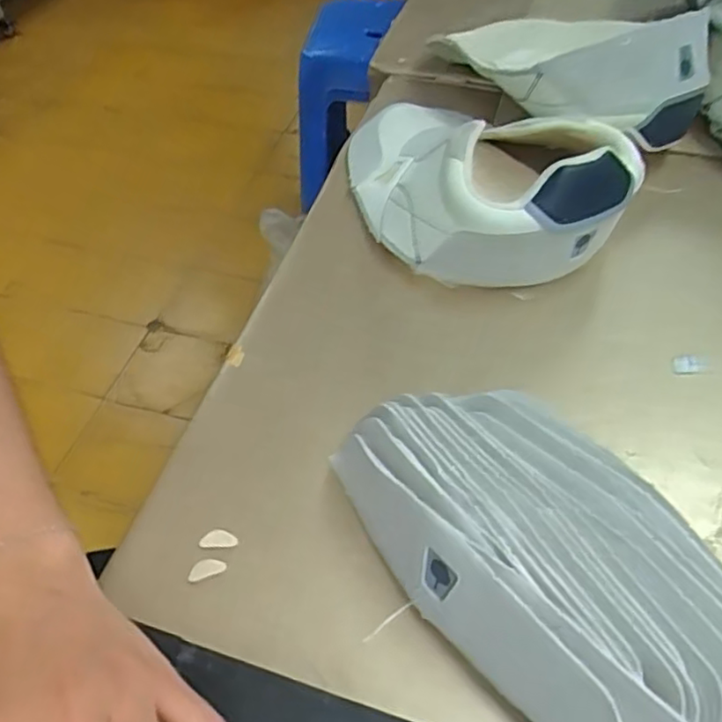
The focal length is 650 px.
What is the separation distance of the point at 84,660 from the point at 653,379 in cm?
32.1

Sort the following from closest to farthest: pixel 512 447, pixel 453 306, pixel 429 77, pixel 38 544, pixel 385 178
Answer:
1. pixel 38 544
2. pixel 512 447
3. pixel 453 306
4. pixel 385 178
5. pixel 429 77

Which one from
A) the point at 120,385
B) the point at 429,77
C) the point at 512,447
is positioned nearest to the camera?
the point at 512,447

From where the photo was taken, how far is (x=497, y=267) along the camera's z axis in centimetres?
41.9

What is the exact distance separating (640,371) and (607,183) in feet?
0.379

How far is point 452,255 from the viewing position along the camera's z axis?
0.421 metres

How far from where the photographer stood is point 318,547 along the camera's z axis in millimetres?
326

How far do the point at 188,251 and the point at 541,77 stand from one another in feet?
4.199

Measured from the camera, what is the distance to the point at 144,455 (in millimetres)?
1194

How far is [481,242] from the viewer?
40.7 cm

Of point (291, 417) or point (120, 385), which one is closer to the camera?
point (291, 417)

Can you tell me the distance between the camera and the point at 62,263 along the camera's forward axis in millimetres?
1613

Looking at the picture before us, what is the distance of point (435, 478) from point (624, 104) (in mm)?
331

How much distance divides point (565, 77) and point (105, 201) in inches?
61.14

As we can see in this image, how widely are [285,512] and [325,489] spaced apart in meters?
0.024

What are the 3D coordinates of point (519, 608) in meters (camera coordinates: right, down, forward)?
(0.061, 0.095, 0.250)

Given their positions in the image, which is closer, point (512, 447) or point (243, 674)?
point (243, 674)

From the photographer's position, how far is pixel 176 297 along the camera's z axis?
4.905 feet

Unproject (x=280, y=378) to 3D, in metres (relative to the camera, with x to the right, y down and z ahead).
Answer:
(-0.050, 0.011, 0.405)

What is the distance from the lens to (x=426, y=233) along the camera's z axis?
42.3 centimetres

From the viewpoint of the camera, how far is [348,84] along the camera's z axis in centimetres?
122.0

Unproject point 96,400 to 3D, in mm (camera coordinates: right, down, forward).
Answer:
(-523, 78, 1293)
